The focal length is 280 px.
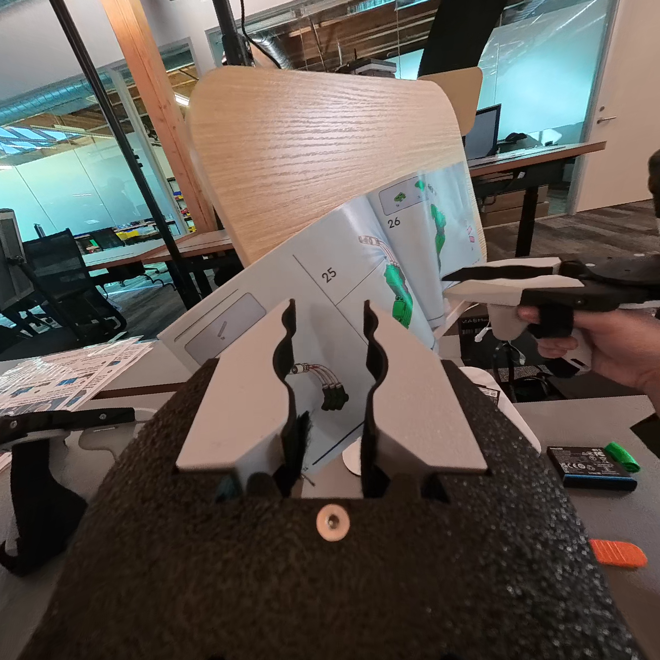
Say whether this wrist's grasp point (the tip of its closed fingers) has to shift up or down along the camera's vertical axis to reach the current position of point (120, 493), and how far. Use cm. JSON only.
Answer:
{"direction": "down", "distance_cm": 4.9}

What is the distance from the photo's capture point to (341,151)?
0.21 meters

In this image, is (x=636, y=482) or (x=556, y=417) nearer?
(x=636, y=482)

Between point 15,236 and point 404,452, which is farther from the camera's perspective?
point 15,236

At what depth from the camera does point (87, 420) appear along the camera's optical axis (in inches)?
10.55

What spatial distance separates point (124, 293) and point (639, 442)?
5.49 metres

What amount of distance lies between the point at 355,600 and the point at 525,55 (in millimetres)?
4297

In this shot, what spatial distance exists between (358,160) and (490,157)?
1904 millimetres

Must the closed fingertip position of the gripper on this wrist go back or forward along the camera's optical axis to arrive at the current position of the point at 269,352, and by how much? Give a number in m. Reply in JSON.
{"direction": "back", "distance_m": 0.056}

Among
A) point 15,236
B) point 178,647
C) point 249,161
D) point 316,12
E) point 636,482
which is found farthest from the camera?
point 316,12

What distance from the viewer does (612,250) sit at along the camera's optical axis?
2.29m

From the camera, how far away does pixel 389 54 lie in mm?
3106

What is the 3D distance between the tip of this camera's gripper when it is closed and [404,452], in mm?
98

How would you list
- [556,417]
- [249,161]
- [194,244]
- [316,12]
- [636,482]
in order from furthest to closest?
[316,12], [194,244], [556,417], [636,482], [249,161]

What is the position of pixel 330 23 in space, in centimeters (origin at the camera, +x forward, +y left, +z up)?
(301.8, -0.9, 333.7)

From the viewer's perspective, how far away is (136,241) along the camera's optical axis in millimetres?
4023

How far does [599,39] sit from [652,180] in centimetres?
429.3

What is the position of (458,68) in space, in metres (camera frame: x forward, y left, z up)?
(1.123, -0.521, 1.059)

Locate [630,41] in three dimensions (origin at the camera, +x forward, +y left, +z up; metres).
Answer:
(2.579, -2.797, 2.688)

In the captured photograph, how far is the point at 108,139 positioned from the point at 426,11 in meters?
4.04

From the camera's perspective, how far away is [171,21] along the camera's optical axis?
2712 mm

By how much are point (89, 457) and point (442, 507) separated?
42.9cm

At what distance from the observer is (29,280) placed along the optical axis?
1.02 meters

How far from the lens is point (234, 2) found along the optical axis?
2.62 meters

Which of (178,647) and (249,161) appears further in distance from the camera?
(249,161)

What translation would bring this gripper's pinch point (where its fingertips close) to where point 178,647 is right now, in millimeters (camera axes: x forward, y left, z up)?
(-115, 21, -58)

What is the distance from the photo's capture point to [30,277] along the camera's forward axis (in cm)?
101.3
